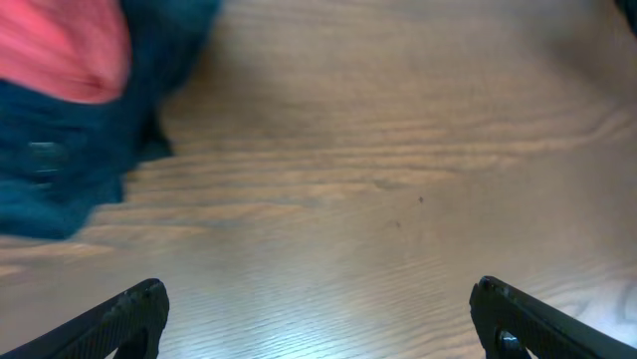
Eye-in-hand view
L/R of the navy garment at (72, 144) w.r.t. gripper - Left.
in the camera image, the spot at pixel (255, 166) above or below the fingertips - Above.
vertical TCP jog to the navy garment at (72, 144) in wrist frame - 10 mm up.
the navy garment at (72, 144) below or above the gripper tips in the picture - Above.
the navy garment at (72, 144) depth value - 184 mm.
